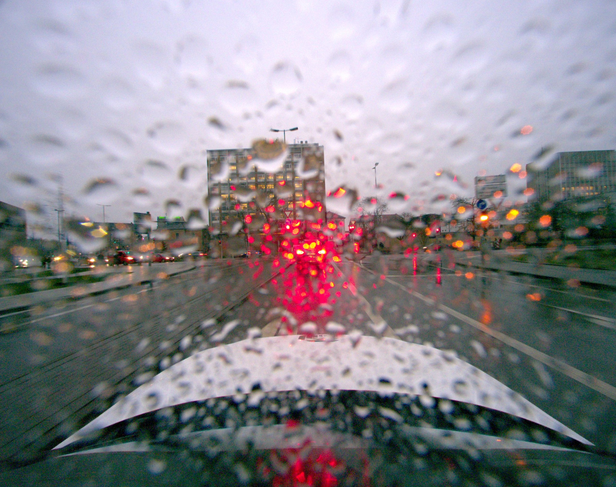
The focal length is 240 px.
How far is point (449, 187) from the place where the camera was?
14846mm

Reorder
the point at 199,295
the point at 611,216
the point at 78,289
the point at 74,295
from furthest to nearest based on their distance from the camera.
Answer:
1. the point at 611,216
2. the point at 78,289
3. the point at 74,295
4. the point at 199,295

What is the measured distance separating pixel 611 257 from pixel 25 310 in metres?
22.8

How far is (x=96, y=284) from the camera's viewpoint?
12.1m

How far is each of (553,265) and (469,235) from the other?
4096 millimetres

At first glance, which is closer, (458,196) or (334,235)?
(458,196)

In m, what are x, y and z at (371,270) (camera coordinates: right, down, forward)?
(5.82, 2.39, 21.67)

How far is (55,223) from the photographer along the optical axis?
13195mm

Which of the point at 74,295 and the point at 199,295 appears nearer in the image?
the point at 199,295

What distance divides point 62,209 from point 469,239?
23.2 m

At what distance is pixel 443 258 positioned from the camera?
15.2 meters

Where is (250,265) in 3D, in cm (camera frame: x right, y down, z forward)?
(-920, 342, 3886)

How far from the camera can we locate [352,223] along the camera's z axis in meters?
25.2

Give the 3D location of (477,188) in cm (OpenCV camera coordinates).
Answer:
(1009, -323, 1395)

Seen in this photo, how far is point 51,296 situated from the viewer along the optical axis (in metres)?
8.97

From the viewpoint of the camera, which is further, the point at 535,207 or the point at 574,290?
the point at 535,207

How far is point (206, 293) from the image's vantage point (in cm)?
727

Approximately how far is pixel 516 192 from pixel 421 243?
5285cm

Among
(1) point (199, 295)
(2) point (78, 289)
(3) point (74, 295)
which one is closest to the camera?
(1) point (199, 295)

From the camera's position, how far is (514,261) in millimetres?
13578

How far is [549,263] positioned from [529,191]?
13.0ft

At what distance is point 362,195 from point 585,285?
60.3 ft

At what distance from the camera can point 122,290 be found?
34.4ft
